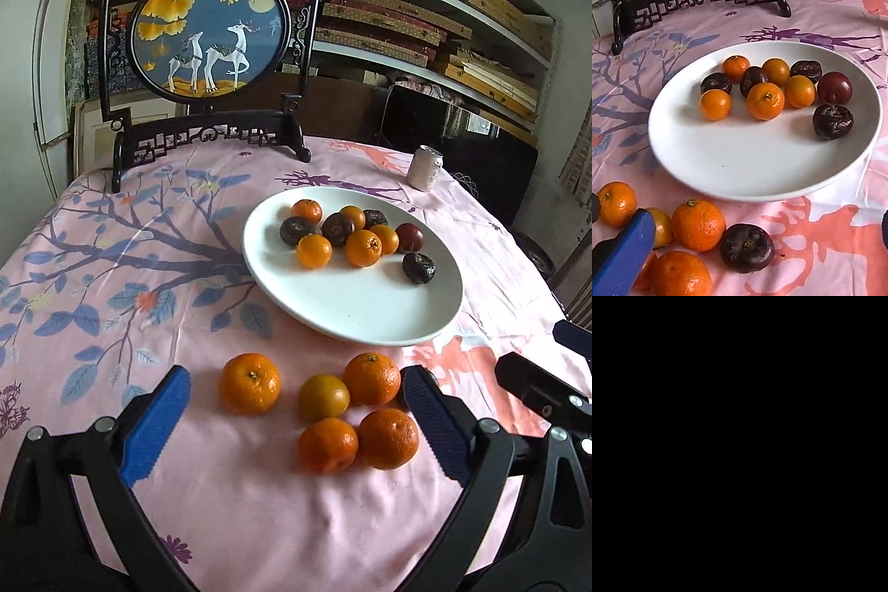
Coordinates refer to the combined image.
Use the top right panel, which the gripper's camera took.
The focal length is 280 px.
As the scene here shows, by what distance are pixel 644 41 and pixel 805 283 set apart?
0.54m

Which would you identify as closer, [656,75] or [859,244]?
[859,244]

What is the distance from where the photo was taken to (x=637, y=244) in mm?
102

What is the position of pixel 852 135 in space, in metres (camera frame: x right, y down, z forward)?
(0.112, -0.012, 0.266)

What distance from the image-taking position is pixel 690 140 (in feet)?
1.01

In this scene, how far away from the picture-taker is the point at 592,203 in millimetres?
137

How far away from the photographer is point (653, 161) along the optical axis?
305mm

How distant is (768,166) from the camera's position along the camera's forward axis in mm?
269

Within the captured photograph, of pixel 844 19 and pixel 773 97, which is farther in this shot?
pixel 844 19

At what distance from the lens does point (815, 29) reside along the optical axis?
0.46m

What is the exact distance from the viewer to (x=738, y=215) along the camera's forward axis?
24.5 centimetres

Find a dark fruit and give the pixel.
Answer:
[747, 247]

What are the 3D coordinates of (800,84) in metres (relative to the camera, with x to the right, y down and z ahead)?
(0.066, -0.070, 0.298)

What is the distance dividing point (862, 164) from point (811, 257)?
10.8 centimetres

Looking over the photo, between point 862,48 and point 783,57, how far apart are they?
13.9 cm

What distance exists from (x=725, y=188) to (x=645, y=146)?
0.418ft

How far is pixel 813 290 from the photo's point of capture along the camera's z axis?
18.8cm

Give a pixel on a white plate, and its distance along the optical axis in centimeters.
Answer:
(747, 167), 27.3 centimeters

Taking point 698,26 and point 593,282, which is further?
point 698,26
